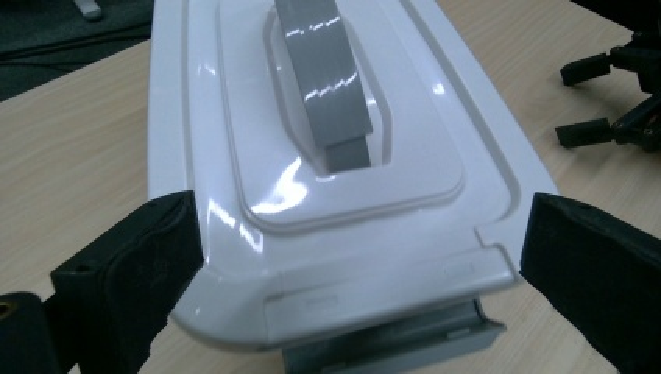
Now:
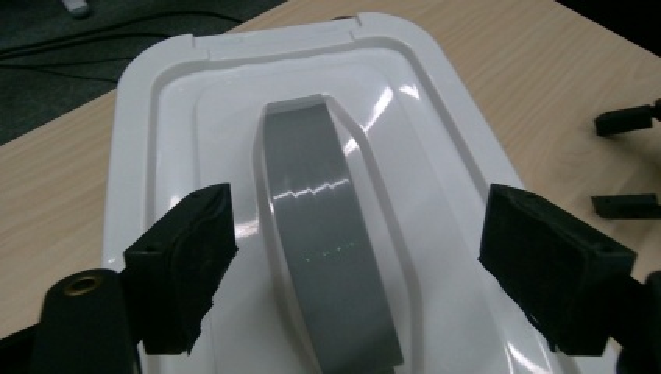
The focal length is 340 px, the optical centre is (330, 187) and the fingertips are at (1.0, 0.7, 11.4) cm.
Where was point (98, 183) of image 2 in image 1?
[132, 111]
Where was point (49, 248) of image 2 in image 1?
[83, 162]
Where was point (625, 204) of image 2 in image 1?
[582, 129]
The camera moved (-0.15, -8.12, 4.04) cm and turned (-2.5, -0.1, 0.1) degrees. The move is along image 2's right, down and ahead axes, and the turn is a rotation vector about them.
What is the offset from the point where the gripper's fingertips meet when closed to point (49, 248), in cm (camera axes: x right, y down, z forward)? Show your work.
Match in image 1: (83, 162)
Lens distortion: small
With the camera's turn undone = (83, 162) rotated by (2.5, 0.1, -0.1) degrees = (83, 148)
Parallax in y = 148 − 248 = -100 px
Pixels from centre = 148 − 187 = -39 px
Depth = (focal length × move down − pixels from centre × move ahead) ÷ parallax = (340 × (-8.12) − (-39) × 4.04) ÷ (-100) = (-2760.8 − (-157.56)) ÷ (-100) = -2603.24 ÷ (-100) = 26.0 cm
Right of the camera ≈ -21.8 cm
Down from the camera ≈ 4.7 cm
From the fingertips = (right, down, depth) − fingertips = (-21.8, 4.7, 26.0) − (1.0, 0.7, 11.4) = (-22.8, 4.0, 14.6) cm
If I closed now, would that point be between the fingertips? no
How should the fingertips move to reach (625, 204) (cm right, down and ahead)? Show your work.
Match in image 1: (582, 129)
Lens distortion: small
With the camera's turn undone = (582, 129) rotated by (2.5, 0.1, -0.1) degrees = (585, 113)
Parallax in y = 113 − 204 = -91 px
Pixels from centre = 113 − 187 = -74 px
Depth = (focal length × move down − pixels from centre × move ahead) ÷ parallax = (340 × (-8.12) − (-74) × 4.04) ÷ (-91) = (-2760.8 − (-298.96)) ÷ (-91) = -2461.84 ÷ (-91) = 27.1 cm
Right of the camera ≈ 23.9 cm
Down from the camera ≈ 1.4 cm
From the fingertips = (right, down, depth) − fingertips = (23.9, 1.4, 27.1) − (1.0, 0.7, 11.4) = (22.9, 0.7, 15.7) cm
If I closed now, would that point be between the fingertips? no
